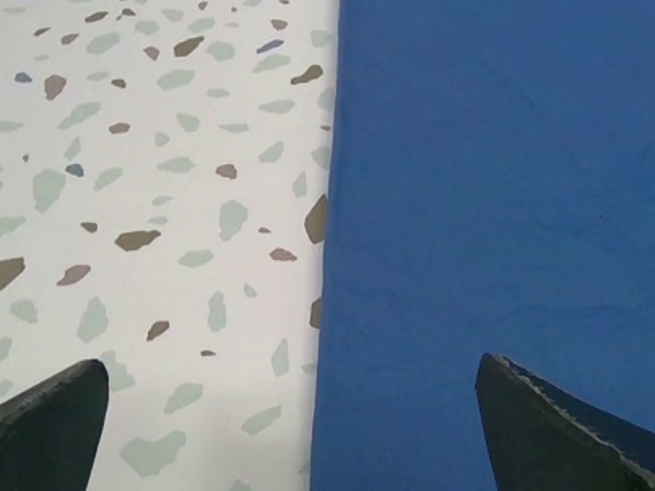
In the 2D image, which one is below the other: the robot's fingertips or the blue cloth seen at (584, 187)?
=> the robot's fingertips
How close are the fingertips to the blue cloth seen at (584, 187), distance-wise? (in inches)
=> 6.9 in
